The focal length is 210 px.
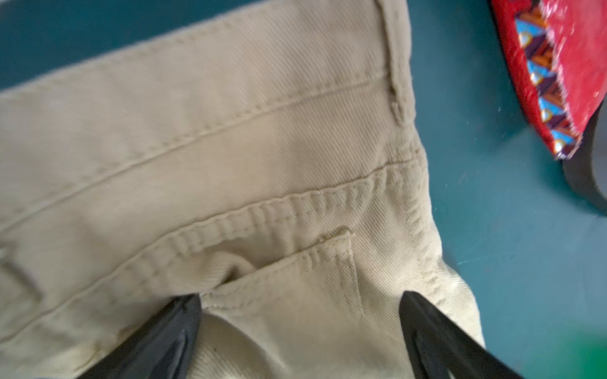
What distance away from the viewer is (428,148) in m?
0.144

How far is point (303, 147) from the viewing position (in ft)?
0.343

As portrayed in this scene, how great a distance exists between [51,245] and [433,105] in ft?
0.681

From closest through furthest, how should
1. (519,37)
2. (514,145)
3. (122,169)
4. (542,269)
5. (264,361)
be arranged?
1. (122,169)
2. (264,361)
3. (519,37)
4. (514,145)
5. (542,269)

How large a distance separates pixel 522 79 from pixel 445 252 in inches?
5.08

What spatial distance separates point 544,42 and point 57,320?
28.6 centimetres

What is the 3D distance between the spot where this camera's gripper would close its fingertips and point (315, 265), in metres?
0.020

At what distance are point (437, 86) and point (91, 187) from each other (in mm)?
191

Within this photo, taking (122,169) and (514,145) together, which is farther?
(514,145)

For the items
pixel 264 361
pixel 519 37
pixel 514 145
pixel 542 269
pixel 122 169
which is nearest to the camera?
pixel 122 169

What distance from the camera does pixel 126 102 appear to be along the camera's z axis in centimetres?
8.2

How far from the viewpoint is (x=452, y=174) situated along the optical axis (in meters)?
0.155

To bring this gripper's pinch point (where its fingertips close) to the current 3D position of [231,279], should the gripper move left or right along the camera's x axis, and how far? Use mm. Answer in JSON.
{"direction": "left", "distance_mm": 33}

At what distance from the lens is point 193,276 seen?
94mm

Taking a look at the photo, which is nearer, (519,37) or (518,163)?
(519,37)

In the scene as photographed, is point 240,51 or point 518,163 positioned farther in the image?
point 518,163

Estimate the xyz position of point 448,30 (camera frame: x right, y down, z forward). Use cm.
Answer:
(9.6, -9.5, 13.8)

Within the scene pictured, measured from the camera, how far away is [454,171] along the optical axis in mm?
156

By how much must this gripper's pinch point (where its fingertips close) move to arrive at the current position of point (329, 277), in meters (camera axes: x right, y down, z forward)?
(0.014, -0.006, 0.016)

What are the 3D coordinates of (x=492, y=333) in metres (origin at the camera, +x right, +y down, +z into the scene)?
(0.179, 0.130, 0.199)

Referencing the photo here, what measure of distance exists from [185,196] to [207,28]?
6.6cm

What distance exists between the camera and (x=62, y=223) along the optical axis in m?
0.082

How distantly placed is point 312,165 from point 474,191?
0.143 metres

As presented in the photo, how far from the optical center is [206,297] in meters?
0.096

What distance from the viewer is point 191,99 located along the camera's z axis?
87 millimetres

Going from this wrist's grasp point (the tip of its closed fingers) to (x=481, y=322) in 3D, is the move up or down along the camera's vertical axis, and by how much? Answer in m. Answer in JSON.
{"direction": "down", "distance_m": 0.066}

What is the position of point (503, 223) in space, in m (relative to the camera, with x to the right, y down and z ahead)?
(0.175, 0.031, 0.183)
